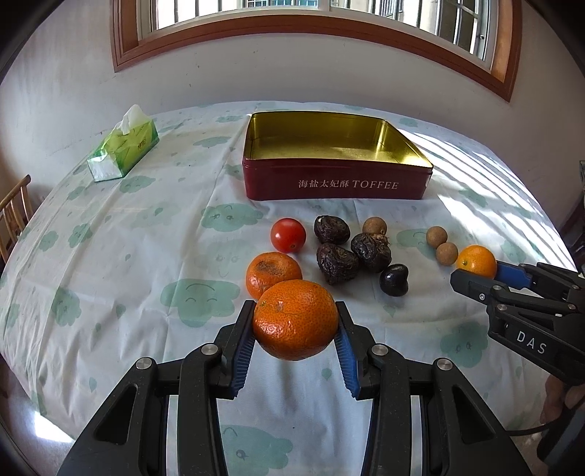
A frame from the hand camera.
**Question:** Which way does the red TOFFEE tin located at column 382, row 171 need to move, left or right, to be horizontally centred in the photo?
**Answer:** left

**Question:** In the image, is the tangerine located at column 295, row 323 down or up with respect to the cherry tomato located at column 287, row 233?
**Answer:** down

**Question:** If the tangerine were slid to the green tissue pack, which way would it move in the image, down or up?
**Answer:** up

